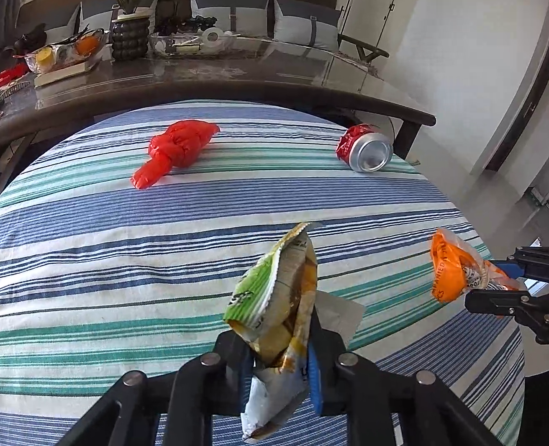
(1) Quick one: depth of the green wrapper at (278, 299) (centimeters)? A rough figure will do. Return JSON.
Solution: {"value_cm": 9}
(2) From the viewpoint of this shot, is the spot at pixel (328, 350) under 19 centimetres away? Return JSON.
Solution: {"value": true}
(3) Where along the depth axis is the striped cloth at (73, 270), counting from the camera (centimeters)? A rough figure will do. Return JSON.
Solution: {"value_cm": 15}
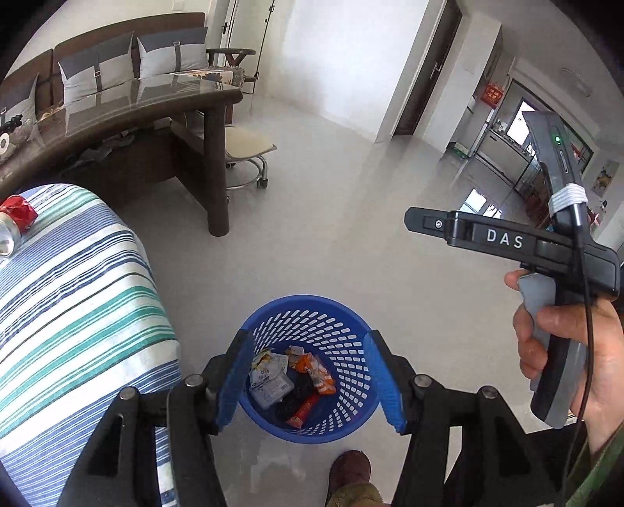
(4) Quick one: depth of the orange bag at (317, 371) (centimeters)? A rough figure will do. Return JSON.
Solution: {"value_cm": 52}
(5) From the viewpoint of this shot, is the spot at pixel (360, 328) under 100 centimetres away? Return JSON.
Solution: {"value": true}
(6) Where along the depth axis is the spot at pixel (179, 158), counting from the camera (centimeters)? A rough figure will do. Return JSON.
Solution: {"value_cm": 71}
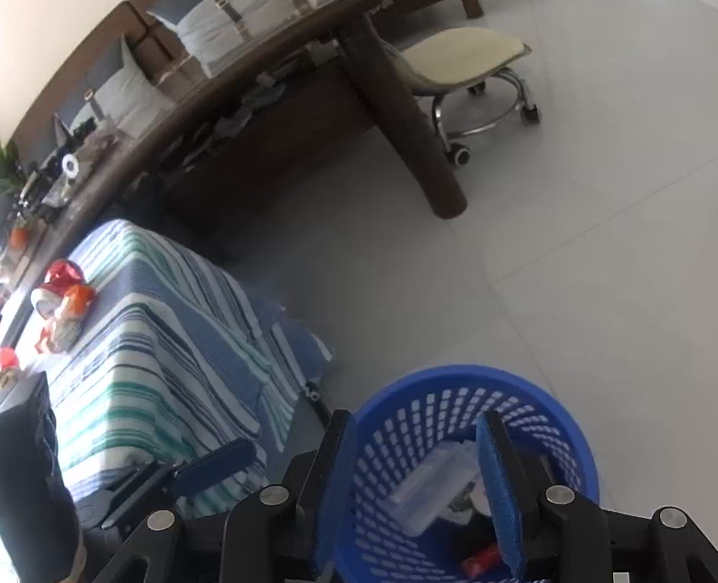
(7) Quick one: depth of the plastic box at (435, 487) (centimeters)? A rough figure will do. Return JSON.
Solution: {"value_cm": 46}
(8) From the viewpoint of this shot, is the basket at (535, 402) under 10 centimetres away? Return JSON.
Solution: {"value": false}
(9) Where along the depth axis is the spot at pixel (430, 176), counting from the camera (centimeters)? A rough figure will do. Return JSON.
Solution: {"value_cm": 71}
